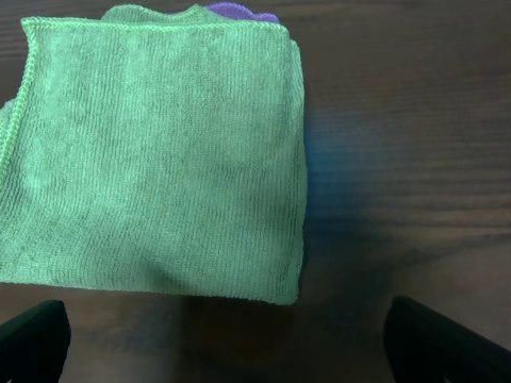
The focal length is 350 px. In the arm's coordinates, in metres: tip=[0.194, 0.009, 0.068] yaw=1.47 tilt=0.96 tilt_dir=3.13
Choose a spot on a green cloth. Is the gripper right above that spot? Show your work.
Green cloth: at (147, 190)
Going straight down, the gripper lands at: (238, 342)
Offset right in the picture ≈ -0.036 m
Offset up in the picture ≈ 0.061 m
Picture right, in the arm's axes = (cos(yaw), sin(yaw)) = (cos(1.47), sin(1.47)) = (0.101, 0.995)
Picture up, in the arm's axes = (-sin(yaw), cos(yaw)) = (-0.995, 0.101)
Move = offset right × picture right + offset up × picture up = -0.036 × (0.101, 0.995) + 0.061 × (-0.995, 0.101) = (-0.064, -0.030) m
Goal = tip + move = (0.194, 0.009) + (-0.064, -0.030) = (0.130, -0.021) m
Distance to move = √((-0.064)² + (-0.030)²) = 0.071 m
Lined up (within 0.02 m)? 0.071 ≥ 0.02, so no
